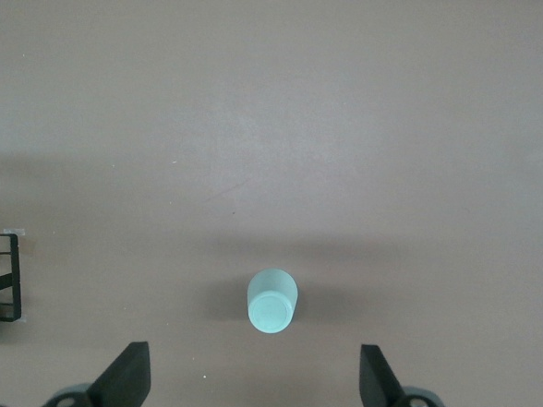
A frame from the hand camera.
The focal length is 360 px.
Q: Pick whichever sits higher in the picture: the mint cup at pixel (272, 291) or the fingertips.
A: the mint cup at pixel (272, 291)
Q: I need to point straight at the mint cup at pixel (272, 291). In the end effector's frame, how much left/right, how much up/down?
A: right by 2 mm, then down by 58 mm
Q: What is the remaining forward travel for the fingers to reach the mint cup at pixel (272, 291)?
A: 278 mm
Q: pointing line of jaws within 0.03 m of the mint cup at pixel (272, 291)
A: no
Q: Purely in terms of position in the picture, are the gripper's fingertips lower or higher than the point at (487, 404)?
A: higher
